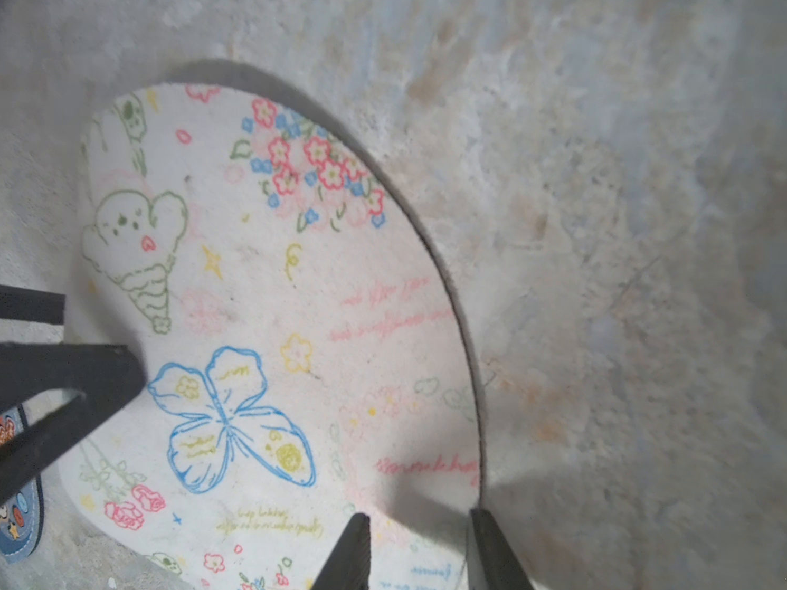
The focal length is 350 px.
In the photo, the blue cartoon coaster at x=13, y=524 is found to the left of the gripper.
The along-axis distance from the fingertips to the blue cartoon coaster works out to 0.097 m.
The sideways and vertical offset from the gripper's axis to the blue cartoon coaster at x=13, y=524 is 0.284 m to the left and 0.138 m down.
